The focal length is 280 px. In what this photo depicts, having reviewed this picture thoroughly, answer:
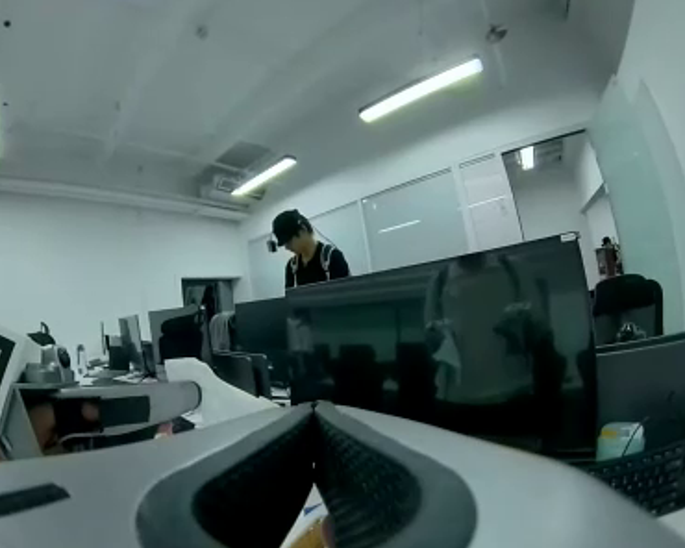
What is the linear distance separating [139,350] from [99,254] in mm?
2435

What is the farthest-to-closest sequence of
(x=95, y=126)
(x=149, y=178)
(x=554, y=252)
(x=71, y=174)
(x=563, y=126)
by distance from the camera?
(x=149, y=178) → (x=71, y=174) → (x=95, y=126) → (x=563, y=126) → (x=554, y=252)

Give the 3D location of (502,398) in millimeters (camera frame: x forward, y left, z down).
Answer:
(397, -256, 198)

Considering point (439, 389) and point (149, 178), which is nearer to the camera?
point (439, 389)

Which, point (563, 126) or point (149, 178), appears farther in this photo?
point (149, 178)

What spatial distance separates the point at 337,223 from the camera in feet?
11.519

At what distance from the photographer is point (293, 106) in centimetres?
296.1

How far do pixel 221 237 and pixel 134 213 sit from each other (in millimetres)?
1425

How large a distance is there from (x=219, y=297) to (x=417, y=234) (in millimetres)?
3234

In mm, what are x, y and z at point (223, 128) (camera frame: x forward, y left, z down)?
(3041, 1467, -1817)

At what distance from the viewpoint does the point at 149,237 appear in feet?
11.339

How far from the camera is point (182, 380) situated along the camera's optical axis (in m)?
0.186

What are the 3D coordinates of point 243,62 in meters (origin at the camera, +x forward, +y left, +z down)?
(2.177, 0.918, -2.039)

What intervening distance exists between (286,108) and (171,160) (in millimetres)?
1818

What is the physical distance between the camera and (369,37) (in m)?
2.160

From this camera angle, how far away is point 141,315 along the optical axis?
3253 mm

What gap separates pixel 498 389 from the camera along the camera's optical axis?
403 millimetres

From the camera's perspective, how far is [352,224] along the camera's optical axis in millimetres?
3403

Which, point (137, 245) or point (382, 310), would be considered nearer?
point (382, 310)

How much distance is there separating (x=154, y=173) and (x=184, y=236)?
1.046m

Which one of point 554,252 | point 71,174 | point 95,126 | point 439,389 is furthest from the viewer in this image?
point 71,174

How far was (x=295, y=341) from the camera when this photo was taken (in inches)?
25.79

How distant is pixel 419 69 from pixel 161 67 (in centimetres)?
257.5
